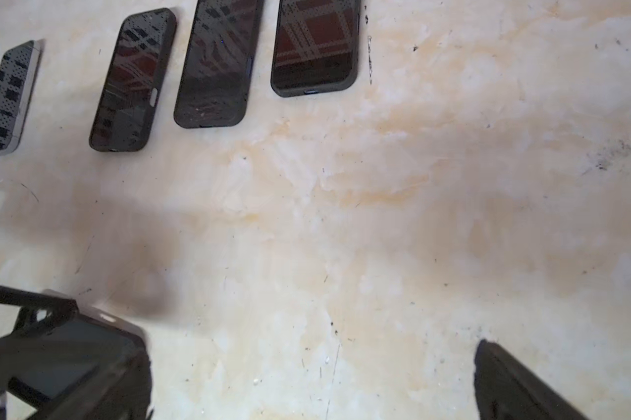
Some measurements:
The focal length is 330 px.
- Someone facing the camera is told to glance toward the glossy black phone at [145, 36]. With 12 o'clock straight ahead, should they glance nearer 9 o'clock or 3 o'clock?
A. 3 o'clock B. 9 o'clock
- A
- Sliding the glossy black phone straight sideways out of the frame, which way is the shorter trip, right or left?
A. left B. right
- A
